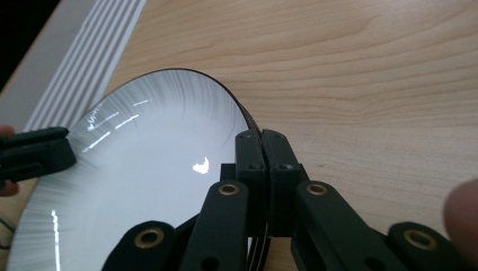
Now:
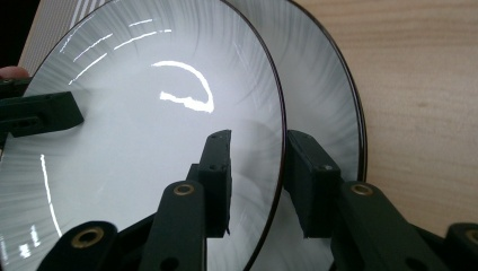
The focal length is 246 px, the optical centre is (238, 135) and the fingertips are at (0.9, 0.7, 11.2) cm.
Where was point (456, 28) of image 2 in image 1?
[338, 113]
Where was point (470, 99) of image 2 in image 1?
[348, 162]
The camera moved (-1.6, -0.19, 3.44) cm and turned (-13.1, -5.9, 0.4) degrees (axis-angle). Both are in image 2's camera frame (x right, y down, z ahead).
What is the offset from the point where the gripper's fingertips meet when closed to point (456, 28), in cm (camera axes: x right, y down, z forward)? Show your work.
Same point in image 1: (338, 113)
Lens distortion: small
Without the rotation = (338, 113) rotated by (13.1, 5.9, -0.4) degrees = (375, 50)
Shift in x = 375 - 456 = -81 px
Pixels from centre = 375 - 238 = 137 px
Depth = (focal length · move right - pixels from centre · move ahead) / shift = (246 · (-1.6) - 137 · 3.44) / (-81) = (-393.6 - 471.28) / (-81) = -864.88 / (-81) = 10.7 cm
Right of the camera = (x - centre x) · depth / focal length = (456 - 238) · 10.7 / 246 = 9.5 cm
Down from the camera = (y - centre y) · depth / focal length = (28 - 135) · 10.7 / 246 = -4.7 cm
Offset = (right, down, depth) - fingertips = (9.5, -4.7, 10.7) - (0.9, 0.7, 11.2) = (8.6, -5.4, -0.5) cm
If I closed now, would that point be between the fingertips? no
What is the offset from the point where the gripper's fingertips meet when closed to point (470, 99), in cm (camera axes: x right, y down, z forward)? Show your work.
Same point in image 1: (348, 162)
Lens distortion: small
Without the rotation = (348, 162) rotated by (13.1, 5.9, -0.4) degrees = (380, 104)
Shift in x = 380 - 470 = -90 px
Pixels from centre = 380 - 238 = 142 px
Depth = (focal length · move right - pixels from centre · move ahead) / shift = (246 · (-1.6) - 142 · 3.44) / (-90) = (-393.6 - 488.48) / (-90) = -882.08 / (-90) = 9.8 cm
Right of the camera = (x - centre x) · depth / focal length = (470 - 238) · 9.8 / 246 = 9.2 cm
Down from the camera = (y - centre y) · depth / focal length = (99 - 135) · 9.8 / 246 = -1.4 cm
Offset = (right, down, depth) - fingertips = (9.2, -1.4, 9.8) - (0.9, 0.7, 11.2) = (8.3, -2.1, -1.4) cm
If I closed now, would that point be between the fingertips? no
